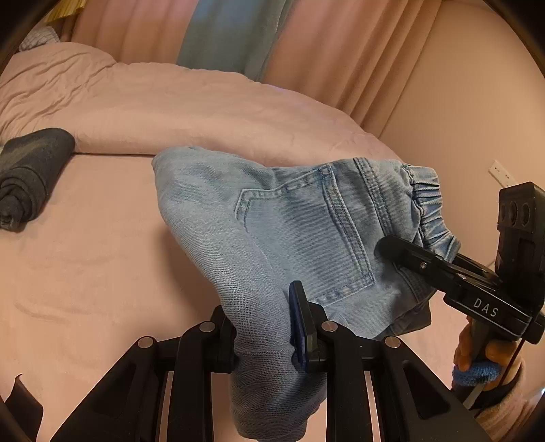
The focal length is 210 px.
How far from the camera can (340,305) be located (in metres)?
0.14

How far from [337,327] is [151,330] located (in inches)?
6.43

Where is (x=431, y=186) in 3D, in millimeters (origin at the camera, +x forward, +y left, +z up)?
(139, -138, 38)

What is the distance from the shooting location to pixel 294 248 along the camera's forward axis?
0.501 ft

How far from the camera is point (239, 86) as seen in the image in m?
0.68

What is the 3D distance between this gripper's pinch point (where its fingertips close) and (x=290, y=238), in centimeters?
4.0

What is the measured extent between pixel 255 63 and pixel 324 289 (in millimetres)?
1042

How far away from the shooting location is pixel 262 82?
0.88 metres

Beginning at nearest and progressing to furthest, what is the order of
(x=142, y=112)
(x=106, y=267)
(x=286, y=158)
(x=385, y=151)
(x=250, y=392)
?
1. (x=250, y=392)
2. (x=106, y=267)
3. (x=142, y=112)
4. (x=286, y=158)
5. (x=385, y=151)

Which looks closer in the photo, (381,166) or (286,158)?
(381,166)

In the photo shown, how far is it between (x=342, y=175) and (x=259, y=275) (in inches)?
4.18

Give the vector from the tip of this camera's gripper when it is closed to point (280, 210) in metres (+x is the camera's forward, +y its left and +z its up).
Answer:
(0.028, -0.007, 0.050)

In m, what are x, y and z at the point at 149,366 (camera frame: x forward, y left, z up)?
(0.052, 0.042, -0.047)

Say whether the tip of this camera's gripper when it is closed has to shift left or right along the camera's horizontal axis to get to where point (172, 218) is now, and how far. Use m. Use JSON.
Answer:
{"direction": "left", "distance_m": 0.056}

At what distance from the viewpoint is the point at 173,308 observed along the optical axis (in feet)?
0.58

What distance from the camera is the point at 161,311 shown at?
0.17 metres

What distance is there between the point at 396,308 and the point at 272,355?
13.2 centimetres

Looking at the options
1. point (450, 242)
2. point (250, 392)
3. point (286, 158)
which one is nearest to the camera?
point (250, 392)

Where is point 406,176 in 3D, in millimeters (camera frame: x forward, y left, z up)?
(141, -110, 43)

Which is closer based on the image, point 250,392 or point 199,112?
point 250,392

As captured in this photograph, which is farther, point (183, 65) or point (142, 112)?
point (183, 65)

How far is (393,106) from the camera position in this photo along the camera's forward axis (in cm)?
106.0

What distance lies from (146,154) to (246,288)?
359 millimetres

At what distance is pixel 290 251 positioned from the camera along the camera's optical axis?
0.15 meters

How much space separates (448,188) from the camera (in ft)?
2.65

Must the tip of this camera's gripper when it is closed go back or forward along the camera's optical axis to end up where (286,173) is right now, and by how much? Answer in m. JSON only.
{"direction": "forward", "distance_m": 0.034}

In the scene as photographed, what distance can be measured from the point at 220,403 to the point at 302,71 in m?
1.26
